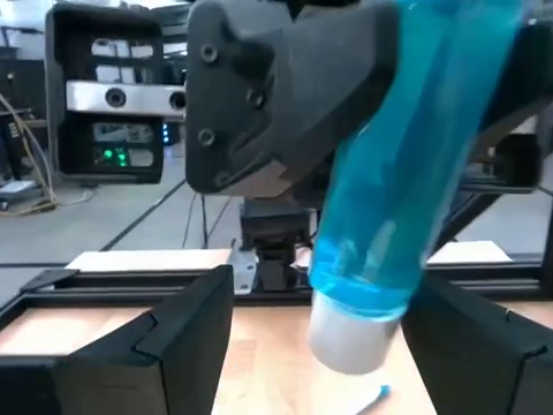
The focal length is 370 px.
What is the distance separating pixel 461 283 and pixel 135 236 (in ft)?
9.337

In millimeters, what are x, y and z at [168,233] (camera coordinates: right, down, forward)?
(-868, 210, 3011)

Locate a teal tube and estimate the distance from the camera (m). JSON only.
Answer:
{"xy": [413, 173], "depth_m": 0.070}

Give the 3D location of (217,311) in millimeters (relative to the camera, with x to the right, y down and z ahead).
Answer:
(-14, 24, 87)

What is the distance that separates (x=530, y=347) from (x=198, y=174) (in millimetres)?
88

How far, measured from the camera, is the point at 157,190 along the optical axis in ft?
14.022

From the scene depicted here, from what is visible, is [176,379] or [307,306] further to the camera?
[307,306]

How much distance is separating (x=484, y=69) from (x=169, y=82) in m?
0.101

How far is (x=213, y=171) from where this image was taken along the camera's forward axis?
0.110 metres

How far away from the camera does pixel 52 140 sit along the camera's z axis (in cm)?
12.1

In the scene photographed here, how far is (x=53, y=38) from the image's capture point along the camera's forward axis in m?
0.115

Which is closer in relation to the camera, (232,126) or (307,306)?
(232,126)

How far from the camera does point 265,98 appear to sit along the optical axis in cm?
10.3

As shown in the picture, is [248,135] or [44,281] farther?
[44,281]

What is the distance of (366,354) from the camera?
0.296 feet

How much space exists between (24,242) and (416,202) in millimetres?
3651

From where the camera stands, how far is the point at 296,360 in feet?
1.322

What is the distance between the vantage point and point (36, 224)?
346.0 cm
